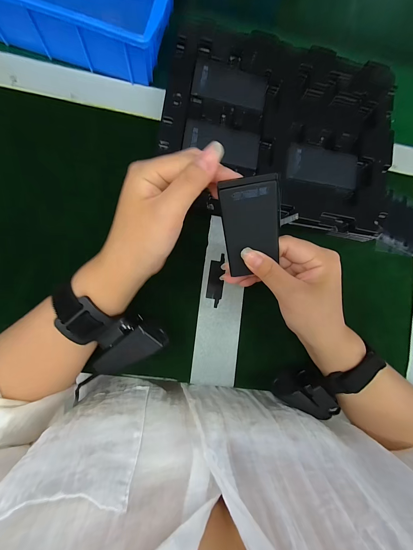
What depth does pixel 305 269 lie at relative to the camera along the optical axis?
0.214 metres

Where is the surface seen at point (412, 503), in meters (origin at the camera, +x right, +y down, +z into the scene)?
(0.154, 0.171, 0.183)

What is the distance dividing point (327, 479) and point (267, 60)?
429 mm

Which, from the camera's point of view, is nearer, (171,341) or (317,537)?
(317,537)

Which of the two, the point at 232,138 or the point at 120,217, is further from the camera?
the point at 232,138

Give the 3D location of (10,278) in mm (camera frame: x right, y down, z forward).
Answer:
(-220, 4, 276)

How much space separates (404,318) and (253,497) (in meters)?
0.284

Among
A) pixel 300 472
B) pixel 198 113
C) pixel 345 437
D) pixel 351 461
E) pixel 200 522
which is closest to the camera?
pixel 200 522

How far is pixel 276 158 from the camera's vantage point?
287 millimetres

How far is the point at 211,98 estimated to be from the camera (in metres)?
0.287

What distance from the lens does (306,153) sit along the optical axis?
11.57 inches

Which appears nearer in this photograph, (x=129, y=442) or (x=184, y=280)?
(x=129, y=442)

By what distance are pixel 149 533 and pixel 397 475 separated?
199 millimetres

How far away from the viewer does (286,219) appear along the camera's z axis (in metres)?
0.204

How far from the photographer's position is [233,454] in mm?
198

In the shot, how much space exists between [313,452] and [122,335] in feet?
0.628

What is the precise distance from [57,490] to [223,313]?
0.197 meters

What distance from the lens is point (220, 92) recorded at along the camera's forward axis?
29.0cm

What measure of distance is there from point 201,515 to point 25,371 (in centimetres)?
17.1

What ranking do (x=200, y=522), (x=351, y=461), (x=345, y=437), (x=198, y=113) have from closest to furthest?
1. (x=200, y=522)
2. (x=351, y=461)
3. (x=345, y=437)
4. (x=198, y=113)

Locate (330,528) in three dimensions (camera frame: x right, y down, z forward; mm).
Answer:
(80, 163, 158)

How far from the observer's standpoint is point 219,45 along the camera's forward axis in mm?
293

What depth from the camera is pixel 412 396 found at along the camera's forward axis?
25.2 cm
